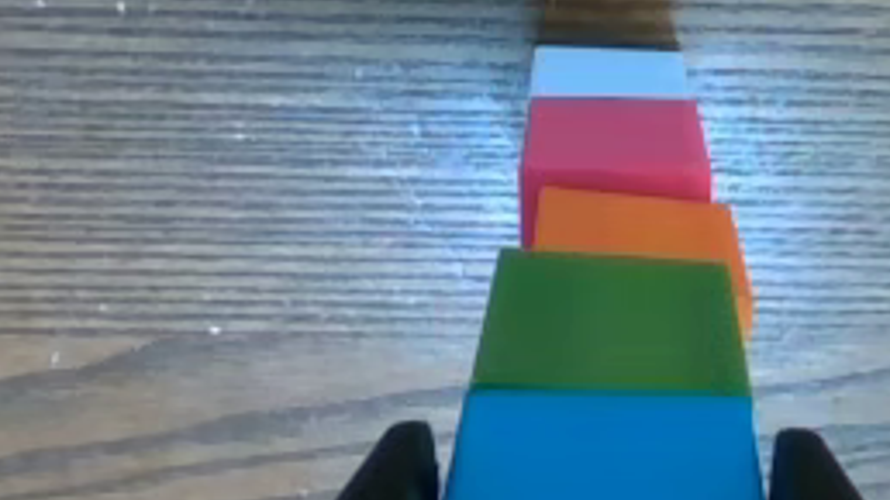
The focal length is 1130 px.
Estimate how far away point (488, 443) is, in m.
0.09
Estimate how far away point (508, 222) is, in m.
0.21
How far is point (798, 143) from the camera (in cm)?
20.5
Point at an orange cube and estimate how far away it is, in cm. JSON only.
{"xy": [595, 222], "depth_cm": 14.5}
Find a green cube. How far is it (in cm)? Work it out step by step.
Position in the image: (605, 322)
Endpoints: (489, 318), (737, 325)
Span in pixels = sqrt((737 - 489)^2 + (325 - 318)^2) = 248 px
True span ≈ 2.3 cm
Distance = focal length * true span / span in pixels = 1130 * 2.3 / 248 = 10.5 cm
